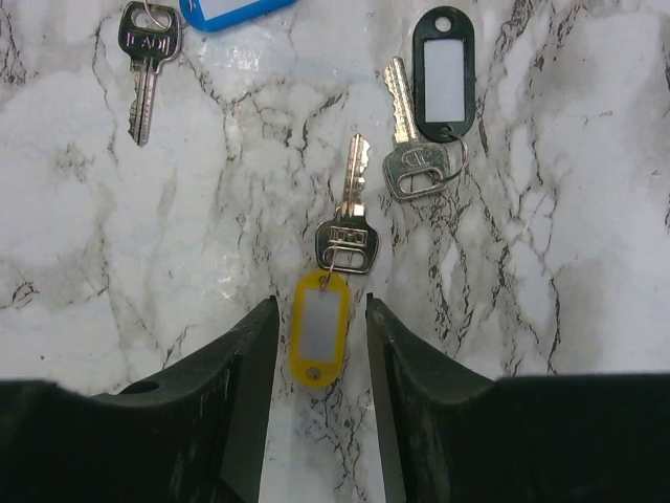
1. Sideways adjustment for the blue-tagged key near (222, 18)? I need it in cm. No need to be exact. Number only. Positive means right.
-4
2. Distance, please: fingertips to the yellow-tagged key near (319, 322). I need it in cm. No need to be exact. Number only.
2
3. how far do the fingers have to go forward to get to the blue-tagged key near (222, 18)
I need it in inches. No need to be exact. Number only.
3
